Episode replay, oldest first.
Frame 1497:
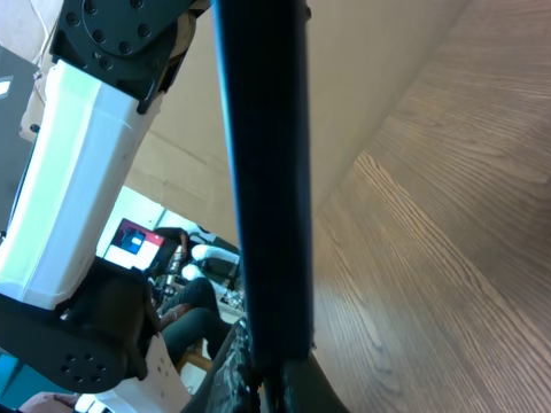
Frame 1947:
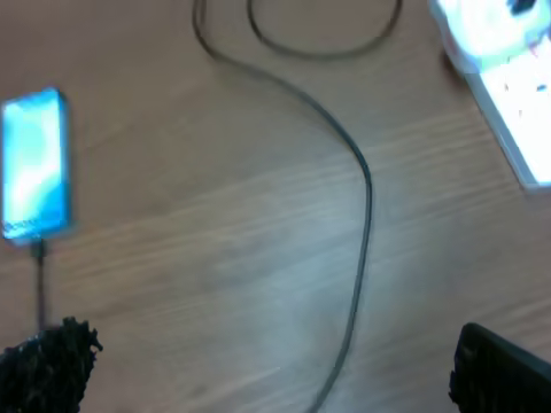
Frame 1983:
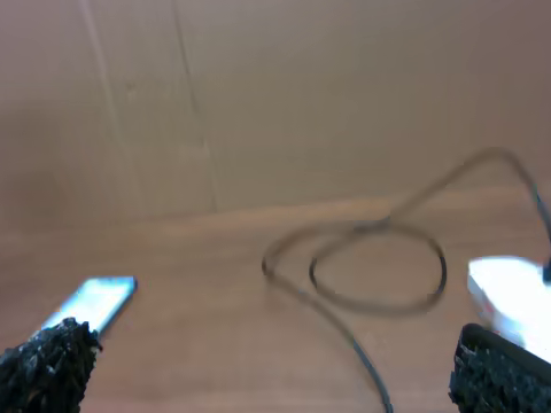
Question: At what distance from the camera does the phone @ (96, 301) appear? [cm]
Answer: Approximately 44.9cm.

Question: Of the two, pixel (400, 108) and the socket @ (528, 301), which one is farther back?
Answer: Pixel (400, 108).

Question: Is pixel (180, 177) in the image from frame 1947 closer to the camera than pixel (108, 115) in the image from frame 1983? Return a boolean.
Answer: True

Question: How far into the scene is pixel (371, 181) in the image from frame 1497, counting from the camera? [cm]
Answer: Approximately 74.9cm.

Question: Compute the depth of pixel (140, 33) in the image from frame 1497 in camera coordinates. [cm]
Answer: Approximately 19.6cm.

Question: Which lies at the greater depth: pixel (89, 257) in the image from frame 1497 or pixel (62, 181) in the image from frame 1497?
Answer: Pixel (89, 257) in the image from frame 1497.

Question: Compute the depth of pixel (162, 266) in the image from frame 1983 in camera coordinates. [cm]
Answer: Approximately 51.4cm.

